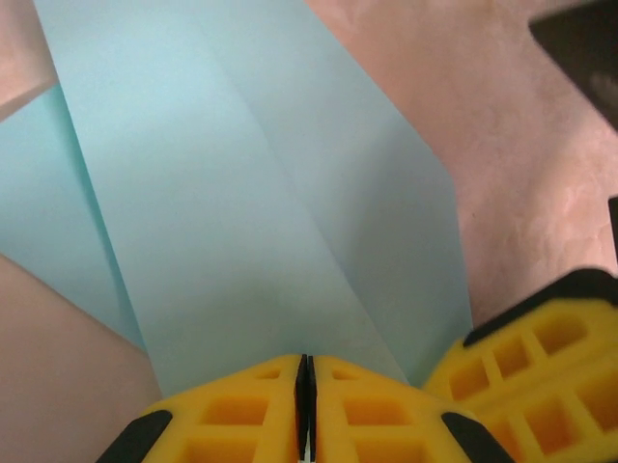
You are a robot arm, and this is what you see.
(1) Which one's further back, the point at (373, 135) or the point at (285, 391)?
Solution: point at (373, 135)
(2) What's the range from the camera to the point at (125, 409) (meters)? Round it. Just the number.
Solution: 0.08
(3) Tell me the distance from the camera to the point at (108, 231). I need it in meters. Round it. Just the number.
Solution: 0.08
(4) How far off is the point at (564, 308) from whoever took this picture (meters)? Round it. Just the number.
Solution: 0.09
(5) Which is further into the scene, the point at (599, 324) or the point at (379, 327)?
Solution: point at (379, 327)
